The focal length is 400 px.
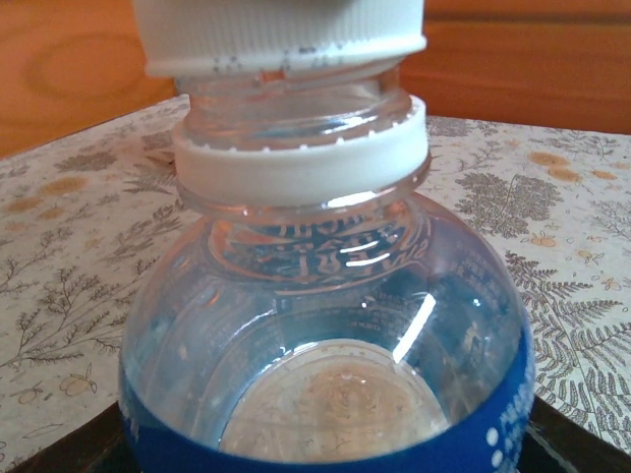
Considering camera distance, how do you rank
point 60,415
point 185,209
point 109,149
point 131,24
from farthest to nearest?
point 131,24, point 109,149, point 185,209, point 60,415

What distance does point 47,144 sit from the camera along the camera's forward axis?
0.468 metres

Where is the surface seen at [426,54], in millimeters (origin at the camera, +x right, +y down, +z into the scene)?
(158, -258, 556)

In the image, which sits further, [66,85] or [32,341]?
[66,85]

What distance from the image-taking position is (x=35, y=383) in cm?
18.6

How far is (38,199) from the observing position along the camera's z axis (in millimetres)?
348

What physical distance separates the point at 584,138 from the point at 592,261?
0.283 m

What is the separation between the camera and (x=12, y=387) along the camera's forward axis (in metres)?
0.185

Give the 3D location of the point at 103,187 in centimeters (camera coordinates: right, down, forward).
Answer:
(-19.6, -4.5, 36.7)

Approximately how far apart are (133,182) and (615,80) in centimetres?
59.0

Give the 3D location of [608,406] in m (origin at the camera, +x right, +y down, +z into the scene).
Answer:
(0.129, 0.075, 0.172)

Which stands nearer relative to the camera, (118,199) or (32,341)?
(32,341)

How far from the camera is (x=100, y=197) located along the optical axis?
1.150 ft

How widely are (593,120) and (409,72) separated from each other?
10.16 inches

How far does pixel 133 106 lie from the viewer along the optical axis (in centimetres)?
64.8

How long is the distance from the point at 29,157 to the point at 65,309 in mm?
300

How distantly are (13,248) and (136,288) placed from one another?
0.114m

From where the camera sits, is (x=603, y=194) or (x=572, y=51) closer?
(x=603, y=194)

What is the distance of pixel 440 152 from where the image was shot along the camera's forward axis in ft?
1.424

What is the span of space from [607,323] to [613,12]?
45.2 centimetres

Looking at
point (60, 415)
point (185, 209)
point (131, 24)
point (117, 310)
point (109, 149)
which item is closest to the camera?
point (60, 415)

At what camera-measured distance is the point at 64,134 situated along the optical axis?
0.548 metres

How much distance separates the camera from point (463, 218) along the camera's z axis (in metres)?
0.312
